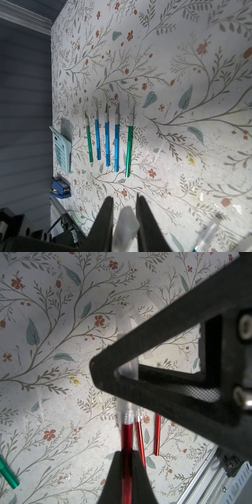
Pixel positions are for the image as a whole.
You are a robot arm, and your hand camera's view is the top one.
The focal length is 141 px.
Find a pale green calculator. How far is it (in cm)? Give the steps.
Position in the image: (62, 148)
Opposite edges: (59, 132), (68, 173)
Apparent size = √((68 − 59)² + (173 − 132)²) = 42 px
Physical size ≈ 14.0 cm
Distance = focal length × physical size ÷ apparent size = 141 × 14.0 ÷ 42 = 47.0 cm
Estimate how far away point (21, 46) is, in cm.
59.8
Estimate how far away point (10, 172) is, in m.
0.587
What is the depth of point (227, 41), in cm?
15.5
